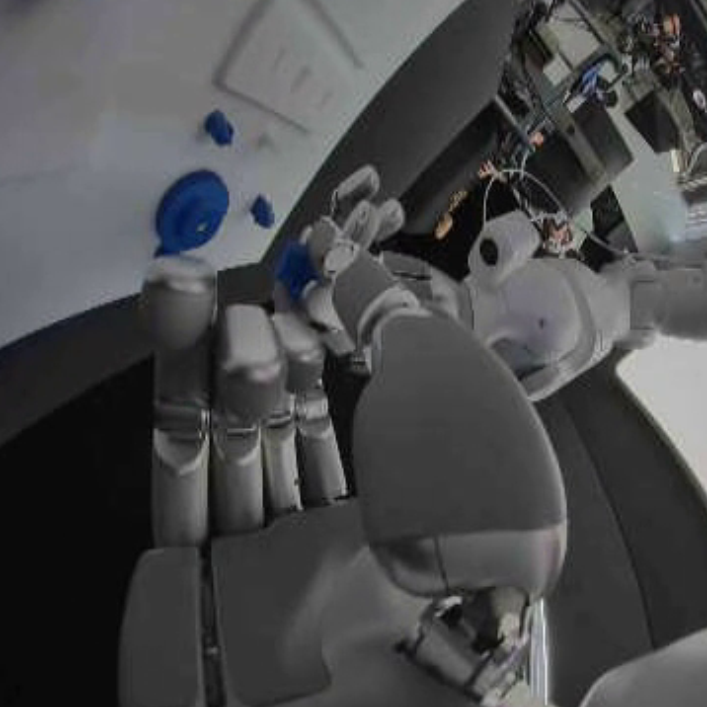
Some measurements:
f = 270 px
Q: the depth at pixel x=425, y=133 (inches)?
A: 15.7 inches
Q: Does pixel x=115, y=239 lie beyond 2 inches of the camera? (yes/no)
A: yes
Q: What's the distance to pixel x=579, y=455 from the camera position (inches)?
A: 66.1 inches
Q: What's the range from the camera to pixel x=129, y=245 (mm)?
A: 144 millimetres
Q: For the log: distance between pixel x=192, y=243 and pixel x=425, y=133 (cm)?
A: 41.5 centimetres
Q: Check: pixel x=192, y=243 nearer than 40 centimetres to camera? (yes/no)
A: yes
